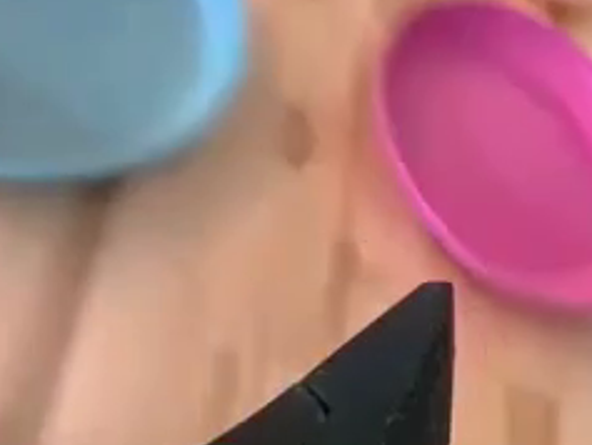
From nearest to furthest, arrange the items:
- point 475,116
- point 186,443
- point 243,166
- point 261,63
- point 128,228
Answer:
point 186,443 → point 128,228 → point 243,166 → point 261,63 → point 475,116

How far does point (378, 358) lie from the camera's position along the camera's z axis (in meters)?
0.082

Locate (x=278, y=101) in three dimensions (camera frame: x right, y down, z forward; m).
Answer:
(-0.007, -0.057, 0.390)

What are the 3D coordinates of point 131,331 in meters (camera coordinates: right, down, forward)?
(-0.056, 0.038, 0.312)

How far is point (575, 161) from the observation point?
0.461 metres

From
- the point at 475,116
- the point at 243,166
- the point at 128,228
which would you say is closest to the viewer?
the point at 128,228

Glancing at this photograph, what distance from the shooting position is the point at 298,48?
1.350 ft

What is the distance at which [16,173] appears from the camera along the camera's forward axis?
30.5 cm

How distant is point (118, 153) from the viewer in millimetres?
328

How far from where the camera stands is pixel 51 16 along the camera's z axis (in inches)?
14.06

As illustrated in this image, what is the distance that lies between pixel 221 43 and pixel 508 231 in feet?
0.551

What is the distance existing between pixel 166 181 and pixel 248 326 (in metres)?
0.068

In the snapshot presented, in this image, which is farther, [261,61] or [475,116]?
[475,116]

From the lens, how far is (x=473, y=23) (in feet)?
1.507

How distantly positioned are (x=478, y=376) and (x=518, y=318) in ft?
0.139

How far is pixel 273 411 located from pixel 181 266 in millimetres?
261

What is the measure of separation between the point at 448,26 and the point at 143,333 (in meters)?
0.246

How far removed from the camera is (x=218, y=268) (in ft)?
1.106

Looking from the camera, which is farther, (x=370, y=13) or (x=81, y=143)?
(x=370, y=13)

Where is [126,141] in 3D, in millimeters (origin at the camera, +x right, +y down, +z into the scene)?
(-64, -33, 343)

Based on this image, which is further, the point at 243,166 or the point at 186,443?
the point at 243,166

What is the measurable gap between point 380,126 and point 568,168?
0.475 feet

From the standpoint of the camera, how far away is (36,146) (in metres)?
0.326
